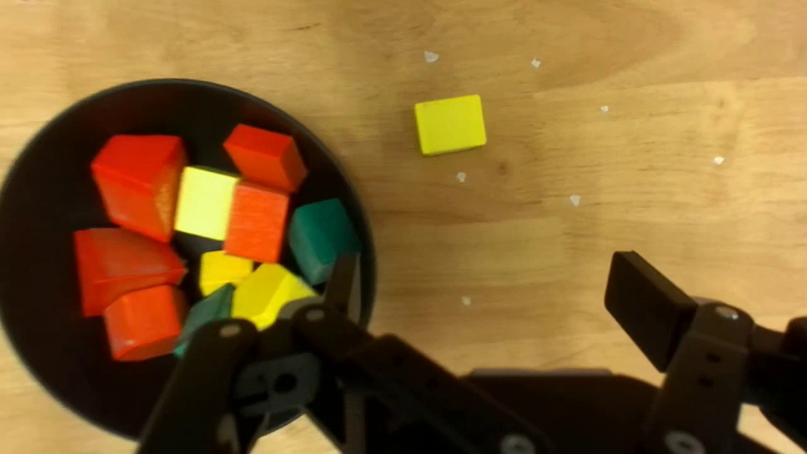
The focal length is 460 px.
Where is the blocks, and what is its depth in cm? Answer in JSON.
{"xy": [258, 221], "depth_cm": 23.1}
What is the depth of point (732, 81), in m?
0.289
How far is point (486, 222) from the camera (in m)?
0.286
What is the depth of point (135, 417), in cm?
20.3
